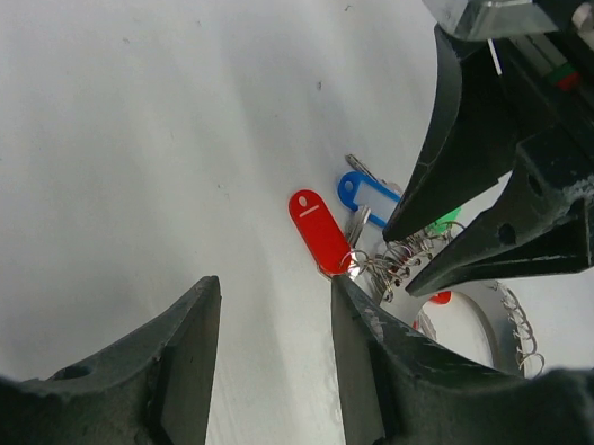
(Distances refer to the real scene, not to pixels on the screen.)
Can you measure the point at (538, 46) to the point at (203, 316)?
Approximately 5.0 inches.
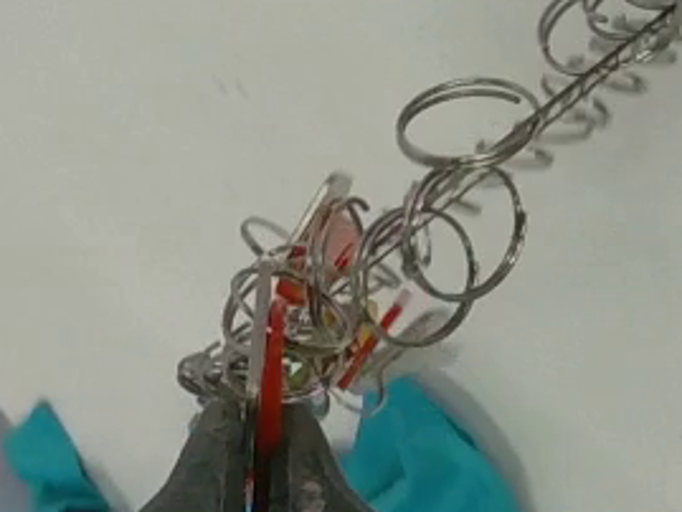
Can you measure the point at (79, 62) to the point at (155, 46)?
Approximately 2.7 inches.
